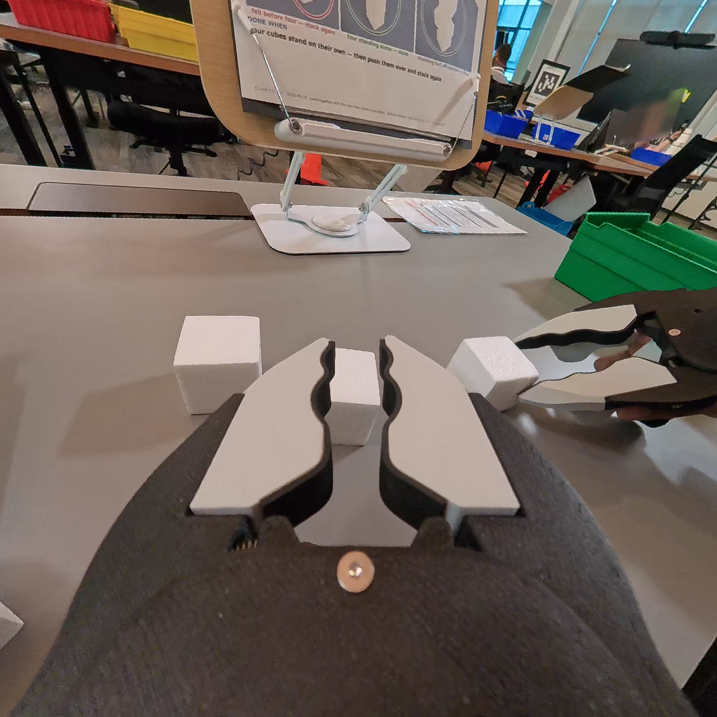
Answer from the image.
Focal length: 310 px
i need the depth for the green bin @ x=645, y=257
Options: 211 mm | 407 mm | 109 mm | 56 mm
407 mm
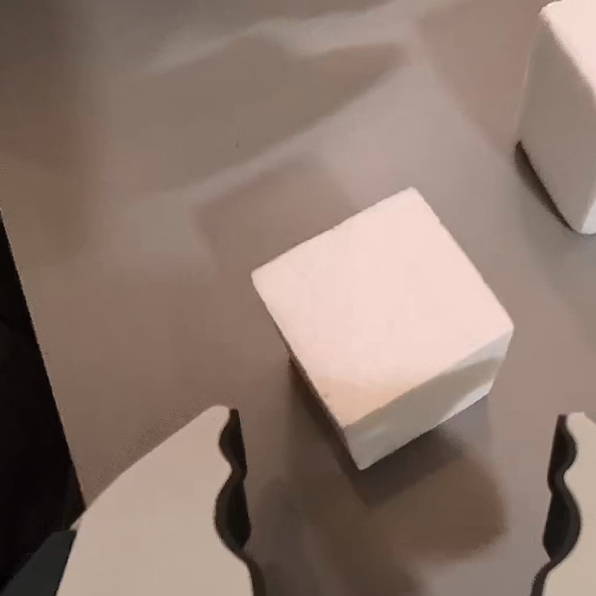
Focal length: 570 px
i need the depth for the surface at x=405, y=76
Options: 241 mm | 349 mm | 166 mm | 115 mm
241 mm
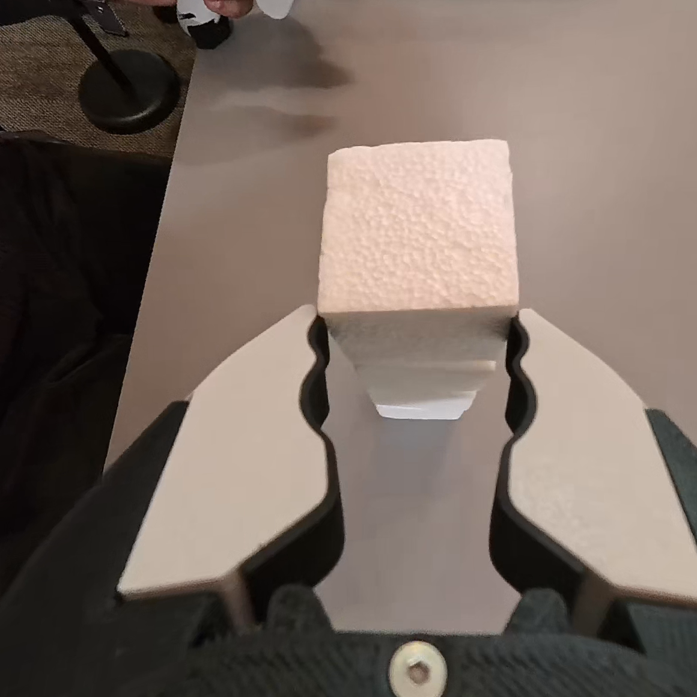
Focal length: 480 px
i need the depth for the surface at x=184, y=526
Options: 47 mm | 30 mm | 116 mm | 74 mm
74 mm
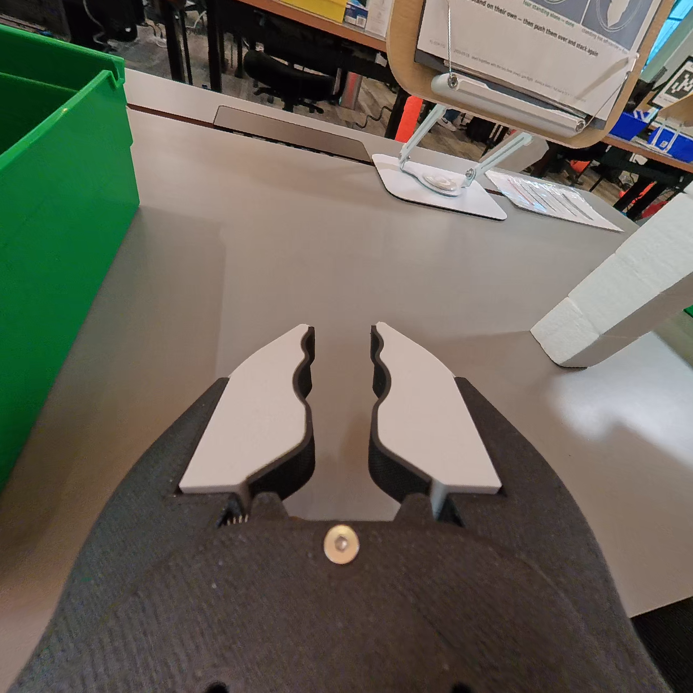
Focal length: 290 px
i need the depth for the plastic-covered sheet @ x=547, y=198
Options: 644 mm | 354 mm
644 mm
